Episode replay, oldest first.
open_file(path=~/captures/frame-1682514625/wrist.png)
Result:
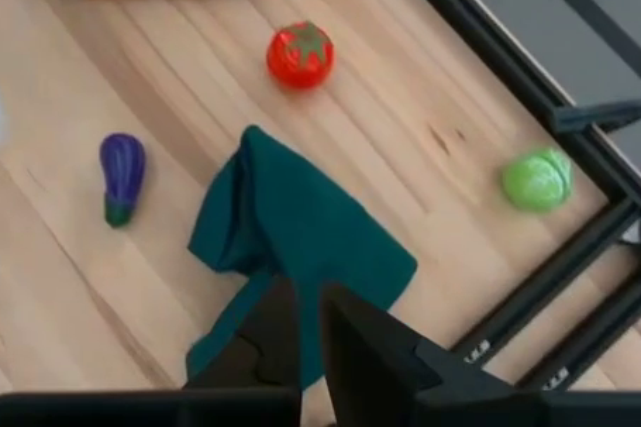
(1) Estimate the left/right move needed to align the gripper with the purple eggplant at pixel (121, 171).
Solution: left 117 millimetres
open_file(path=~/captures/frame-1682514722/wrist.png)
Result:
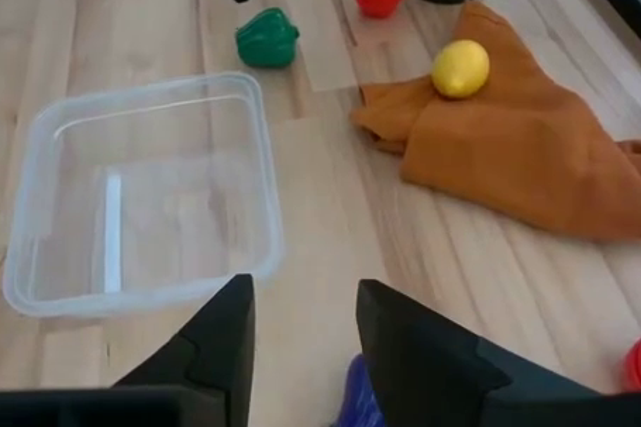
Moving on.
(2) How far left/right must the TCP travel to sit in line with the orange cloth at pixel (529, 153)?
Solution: right 175 millimetres
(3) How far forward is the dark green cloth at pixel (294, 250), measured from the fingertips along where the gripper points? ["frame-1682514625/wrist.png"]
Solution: 197 millimetres
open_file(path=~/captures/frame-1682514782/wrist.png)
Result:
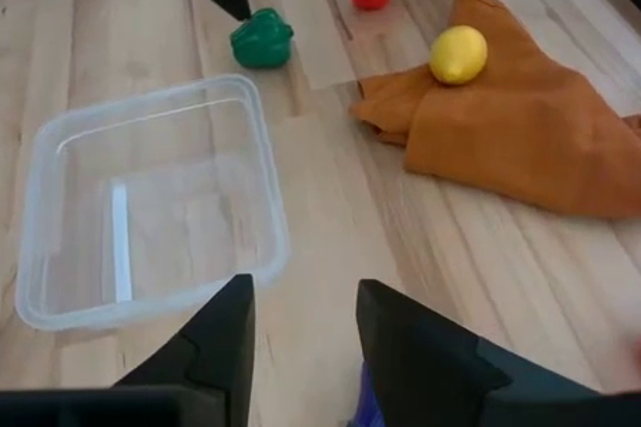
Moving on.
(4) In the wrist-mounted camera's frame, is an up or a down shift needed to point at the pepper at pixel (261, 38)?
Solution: up
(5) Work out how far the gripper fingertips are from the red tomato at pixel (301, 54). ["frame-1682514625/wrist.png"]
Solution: 290 millimetres
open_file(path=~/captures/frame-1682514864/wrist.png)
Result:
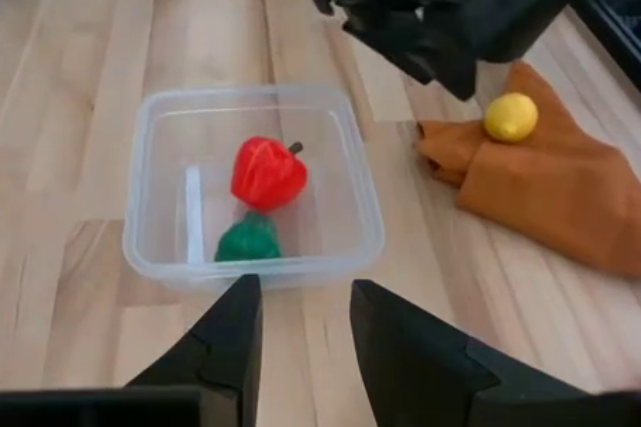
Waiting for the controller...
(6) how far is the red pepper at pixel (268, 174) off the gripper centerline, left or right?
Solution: left 4 millimetres
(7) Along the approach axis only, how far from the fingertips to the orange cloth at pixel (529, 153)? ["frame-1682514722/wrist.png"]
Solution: 215 millimetres
